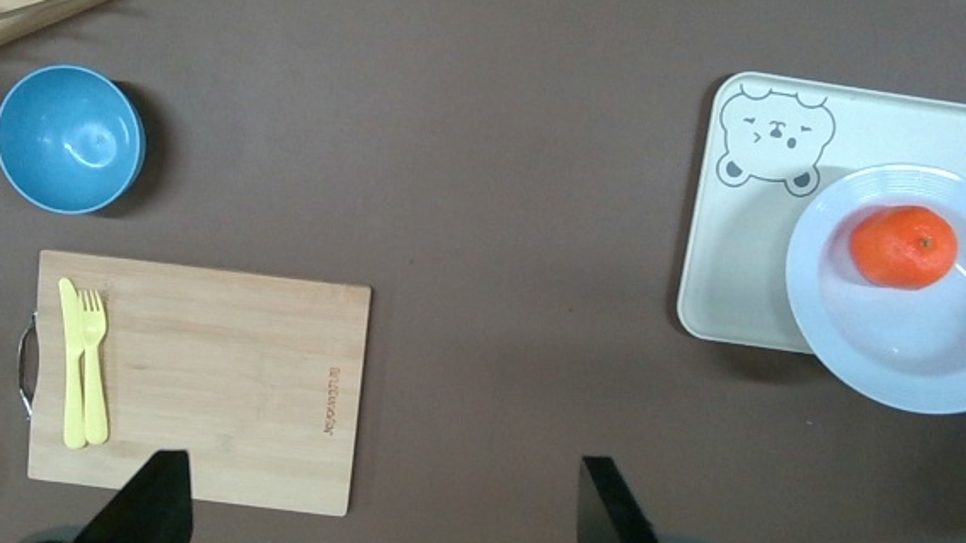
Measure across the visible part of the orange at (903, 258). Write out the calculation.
True size ≈ 7.6 cm
Opposite edges: (903, 206), (903, 288)
Apparent size = 288 - 206 = 82 px
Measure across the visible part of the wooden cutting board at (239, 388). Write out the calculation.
True size ≈ 32.3 cm
Opposite edges: (39, 365), (357, 402)
Apparent size = √((357 - 39)² + (402 - 365)²) = 320 px
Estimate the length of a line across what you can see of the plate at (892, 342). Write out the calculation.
True size ≈ 21.8 cm
Opposite edges: (875, 167), (875, 399)
Apparent size = 399 - 167 = 232 px
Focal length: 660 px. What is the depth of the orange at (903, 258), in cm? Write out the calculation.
Depth = focal length × true size / apparent size = 660 × 7.6 / 82 = 61.2 cm
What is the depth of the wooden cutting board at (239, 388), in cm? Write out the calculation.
Depth = focal length × true size / apparent size = 660 × 32.3 / 320 = 66.6 cm
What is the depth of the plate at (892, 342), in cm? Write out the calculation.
Depth = focal length × true size / apparent size = 660 × 21.8 / 232 = 62.0 cm
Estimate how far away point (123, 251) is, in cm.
65.9
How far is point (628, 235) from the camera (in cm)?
65.7
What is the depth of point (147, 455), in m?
0.67
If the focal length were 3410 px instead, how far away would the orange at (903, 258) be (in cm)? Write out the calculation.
Depth = focal length × true size / apparent size = 3410 × 7.6 / 82 = 316.0 cm
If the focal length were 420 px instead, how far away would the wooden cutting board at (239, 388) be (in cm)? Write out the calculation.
Depth = focal length × true size / apparent size = 420 × 32.3 / 320 = 42.4 cm
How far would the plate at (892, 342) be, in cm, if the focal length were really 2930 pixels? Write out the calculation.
Depth = focal length × true size / apparent size = 2930 × 21.8 / 232 = 275.3 cm
